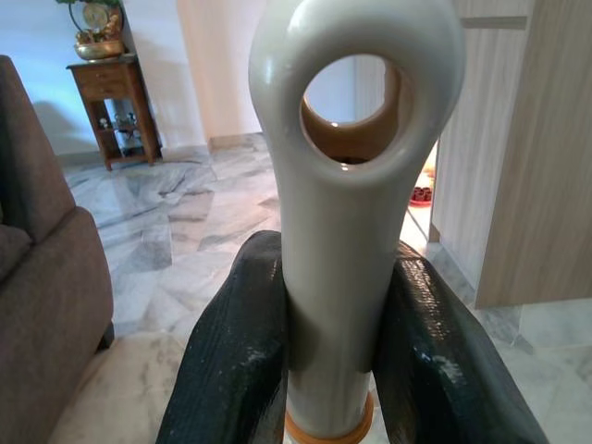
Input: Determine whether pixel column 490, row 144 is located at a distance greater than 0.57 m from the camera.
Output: Yes
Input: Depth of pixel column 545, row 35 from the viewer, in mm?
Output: About 807 mm from the camera.
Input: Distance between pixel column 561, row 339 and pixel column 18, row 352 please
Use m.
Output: The distance is about 1.332 m.
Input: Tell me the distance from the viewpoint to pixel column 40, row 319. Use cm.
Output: Depth: 81.5 cm.
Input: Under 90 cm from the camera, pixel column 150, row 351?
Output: No
